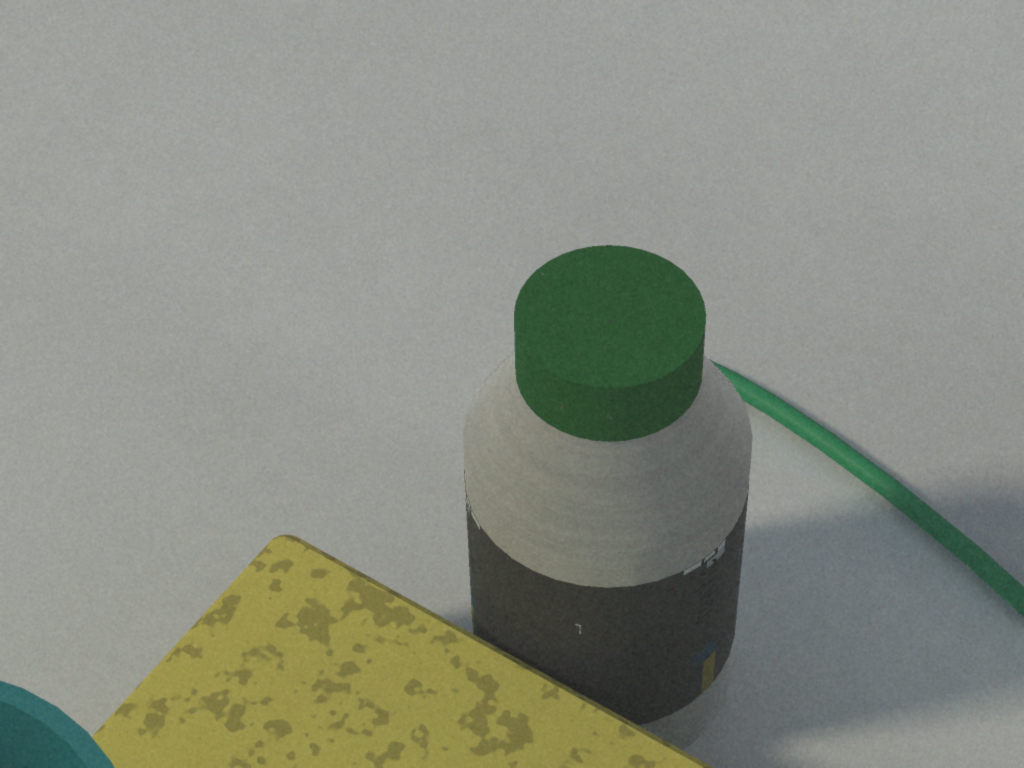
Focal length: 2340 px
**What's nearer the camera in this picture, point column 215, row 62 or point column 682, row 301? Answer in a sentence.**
That's point column 682, row 301.

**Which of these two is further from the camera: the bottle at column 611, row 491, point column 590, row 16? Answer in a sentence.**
The more distant is point column 590, row 16.

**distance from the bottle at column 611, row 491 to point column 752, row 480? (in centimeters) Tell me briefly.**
~10.3 cm

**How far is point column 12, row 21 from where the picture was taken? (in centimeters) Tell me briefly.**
Approximately 56.0 cm.

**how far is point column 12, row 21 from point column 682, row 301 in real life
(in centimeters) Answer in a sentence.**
I get 25.4 cm.

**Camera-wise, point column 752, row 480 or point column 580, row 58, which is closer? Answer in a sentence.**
Point column 752, row 480 sits closer.

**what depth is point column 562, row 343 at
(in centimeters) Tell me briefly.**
Depth: 36.1 cm.

